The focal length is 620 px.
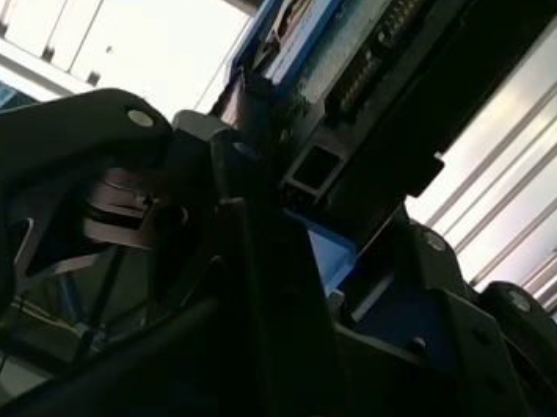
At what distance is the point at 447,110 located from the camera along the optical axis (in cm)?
10.8

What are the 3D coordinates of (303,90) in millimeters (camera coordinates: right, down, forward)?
(5, -25, 131)

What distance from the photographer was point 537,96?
0.497 meters

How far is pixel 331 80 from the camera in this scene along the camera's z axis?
0.377 feet

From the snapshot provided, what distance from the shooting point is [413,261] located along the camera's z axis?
0.122 meters

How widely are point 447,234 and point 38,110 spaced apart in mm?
518

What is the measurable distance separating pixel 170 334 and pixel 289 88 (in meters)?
0.077

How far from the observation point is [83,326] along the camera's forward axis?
139.2cm

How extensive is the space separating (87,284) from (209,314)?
5.124 feet

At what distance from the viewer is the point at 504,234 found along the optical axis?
0.576m

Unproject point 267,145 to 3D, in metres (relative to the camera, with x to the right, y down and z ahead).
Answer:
(-0.002, -0.013, 0.127)

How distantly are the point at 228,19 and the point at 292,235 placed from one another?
40.0 cm

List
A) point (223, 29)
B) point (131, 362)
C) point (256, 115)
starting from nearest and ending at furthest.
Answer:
point (131, 362), point (256, 115), point (223, 29)

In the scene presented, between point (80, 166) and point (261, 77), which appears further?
point (261, 77)

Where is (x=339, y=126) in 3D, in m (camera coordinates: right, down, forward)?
(0.011, -0.015, 0.114)

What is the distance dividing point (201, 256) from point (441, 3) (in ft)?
0.188

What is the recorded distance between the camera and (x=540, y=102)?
500 mm

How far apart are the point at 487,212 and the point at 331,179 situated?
48.0 cm

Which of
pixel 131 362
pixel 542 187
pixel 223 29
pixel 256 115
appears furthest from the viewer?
pixel 542 187

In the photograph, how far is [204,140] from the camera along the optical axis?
123mm

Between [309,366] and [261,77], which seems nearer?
[309,366]

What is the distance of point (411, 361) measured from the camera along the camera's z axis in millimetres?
97

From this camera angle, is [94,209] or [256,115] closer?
[94,209]
